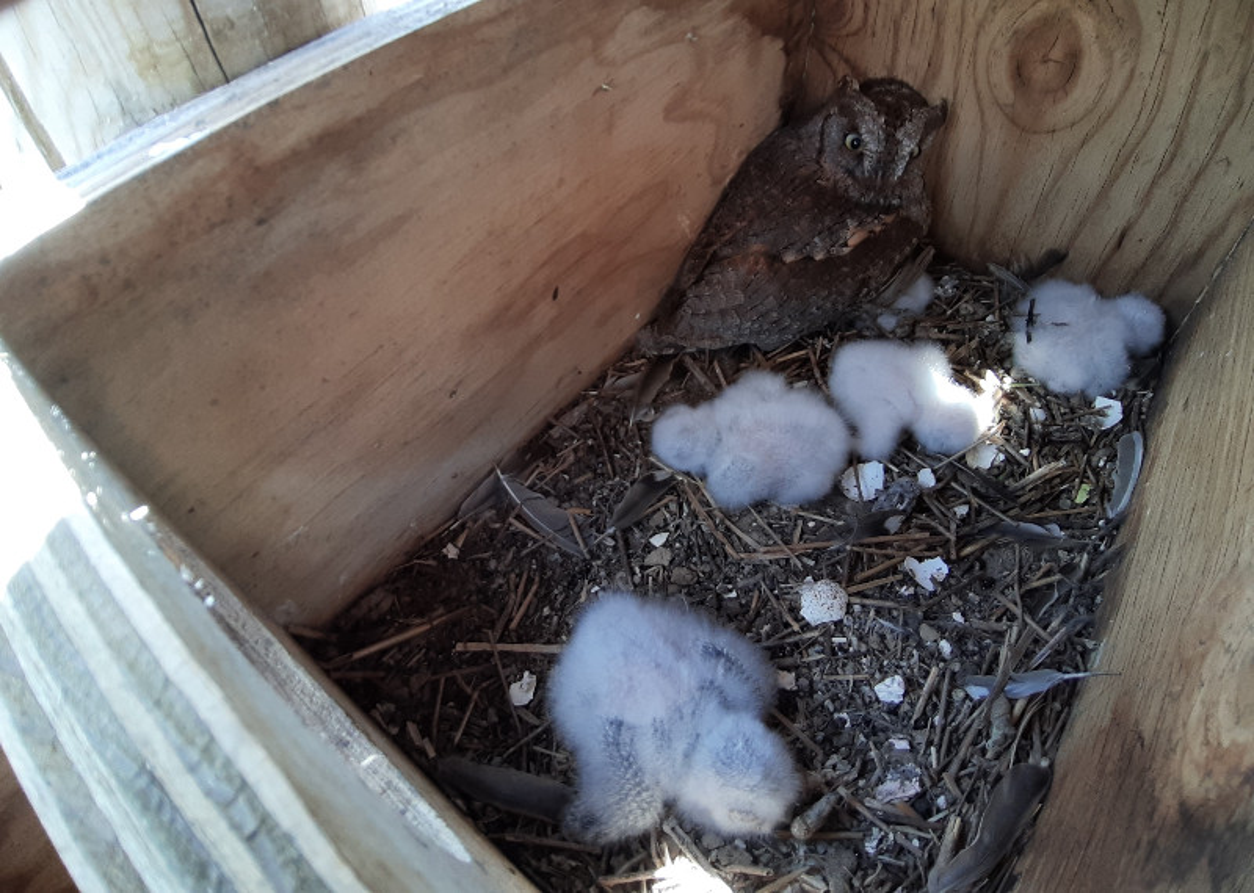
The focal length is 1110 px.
i need the depth for the feather seen at (1022, 682)
Measure in centimeters. -> 40.2 cm
What's the depth to the brown owl seen at (806, 224), in centimeters? -> 49.2 cm
Give me the depth of the surface at (587, 693). Measure in centimeters. -> 40.1 cm
Not the pixel distance, the real one: how far is the twig seen at (508, 647) from the feather seen at (1022, 682), in centimeters? -> 19.2 cm
